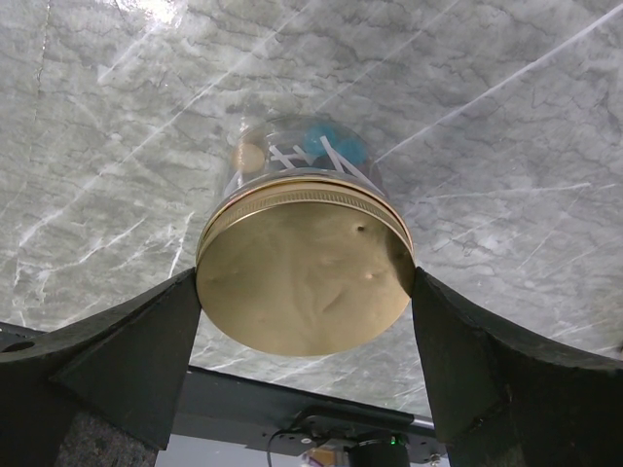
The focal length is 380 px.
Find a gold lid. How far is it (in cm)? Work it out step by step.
Position in the image: (306, 268)
Edge pixels: (197, 266), (414, 266)
Apparent span = 414 − 197 = 217 px
Actual span ≈ 7.7 cm
Depth = focal length × actual span / apparent span = 380 × 7.7 / 217 = 13.5 cm
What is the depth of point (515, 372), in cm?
6.9
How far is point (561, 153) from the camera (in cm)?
19.1
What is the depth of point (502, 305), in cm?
27.3
